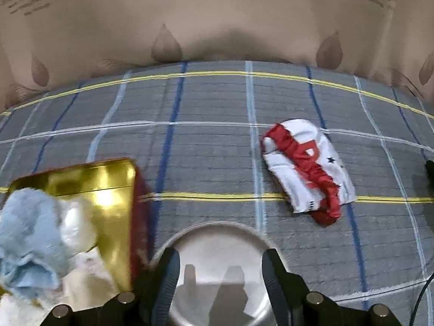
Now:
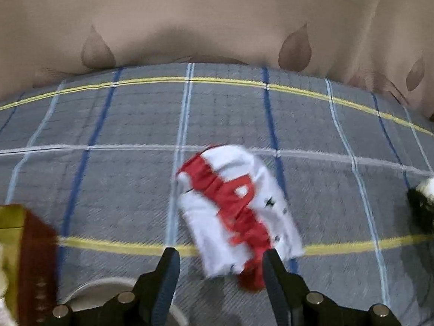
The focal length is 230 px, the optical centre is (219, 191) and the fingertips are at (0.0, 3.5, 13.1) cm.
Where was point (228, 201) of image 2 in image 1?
[302, 158]
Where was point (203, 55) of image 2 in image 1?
[256, 54]
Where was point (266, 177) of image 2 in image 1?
[326, 143]
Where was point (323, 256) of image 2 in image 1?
[369, 204]
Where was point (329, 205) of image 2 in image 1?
[368, 169]
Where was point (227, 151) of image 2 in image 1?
[299, 123]
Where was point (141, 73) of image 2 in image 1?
[206, 67]
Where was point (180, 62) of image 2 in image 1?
[237, 60]
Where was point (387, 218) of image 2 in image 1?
[412, 183]
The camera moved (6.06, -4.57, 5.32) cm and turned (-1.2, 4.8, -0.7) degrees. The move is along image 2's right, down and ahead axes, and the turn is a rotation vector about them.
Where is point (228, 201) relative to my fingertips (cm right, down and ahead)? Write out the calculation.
In image 1: (302, 158)
Lens distortion: too large to triangulate
Estimated depth: about 17.9 cm
Right of the camera = (x - centre x) * depth / focal length = (228 - 219) * 17.9 / 230 = 0.7 cm
Down from the camera = (y - centre y) * depth / focal length = (201 - 191) * 17.9 / 230 = 0.8 cm
From the fingertips = (right, down, depth) - fingertips = (0.7, 0.8, 17.9) - (0.0, 3.5, 13.1) = (0.7, -2.7, 4.8) cm
Between the fingers? no
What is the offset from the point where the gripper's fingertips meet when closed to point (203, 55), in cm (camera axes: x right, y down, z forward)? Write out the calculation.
In image 1: (256, 54)
Lens distortion: too large to triangulate
Estimated depth: about 27.7 cm
Right of the camera: about -2.2 cm
Down from the camera: about -18.7 cm
From the fingertips = (right, down, depth) - fingertips = (-2.2, -18.7, 27.7) - (0.0, 3.5, 13.1) = (-2.2, -22.2, 14.6) cm
Between the fingers? no
